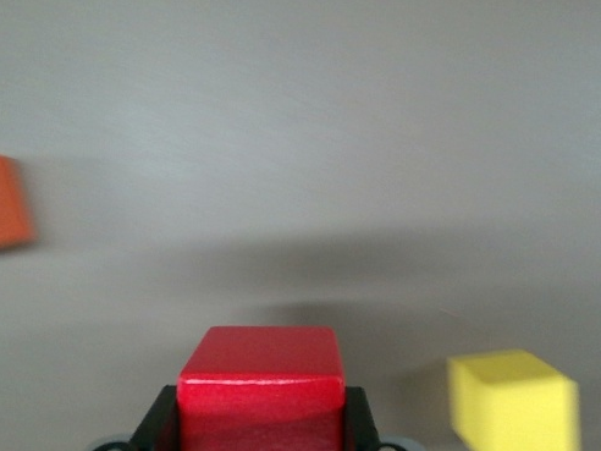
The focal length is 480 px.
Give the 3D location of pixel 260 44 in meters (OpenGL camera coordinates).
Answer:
(-0.023, 0.105, -0.275)

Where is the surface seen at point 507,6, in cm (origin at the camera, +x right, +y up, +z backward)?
(12.1, 12.8, -28.0)

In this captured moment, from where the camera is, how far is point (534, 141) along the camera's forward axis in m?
0.29

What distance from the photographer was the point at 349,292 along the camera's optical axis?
0.29 m

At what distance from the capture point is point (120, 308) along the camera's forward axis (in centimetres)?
28.5

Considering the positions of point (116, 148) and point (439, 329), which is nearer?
point (116, 148)

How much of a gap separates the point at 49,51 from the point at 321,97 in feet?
0.52

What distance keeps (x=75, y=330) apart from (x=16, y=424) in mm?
72

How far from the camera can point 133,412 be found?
0.959ft

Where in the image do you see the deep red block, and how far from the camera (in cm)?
(258, 422), 14.1 cm

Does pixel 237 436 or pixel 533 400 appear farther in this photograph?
pixel 533 400

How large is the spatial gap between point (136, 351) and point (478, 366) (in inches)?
8.21

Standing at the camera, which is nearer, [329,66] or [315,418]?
[315,418]

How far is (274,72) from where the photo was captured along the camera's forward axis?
277mm

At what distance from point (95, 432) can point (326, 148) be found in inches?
8.97

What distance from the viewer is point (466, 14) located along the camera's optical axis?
0.914ft

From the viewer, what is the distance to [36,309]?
0.923 ft

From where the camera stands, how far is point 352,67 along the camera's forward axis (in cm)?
27.9
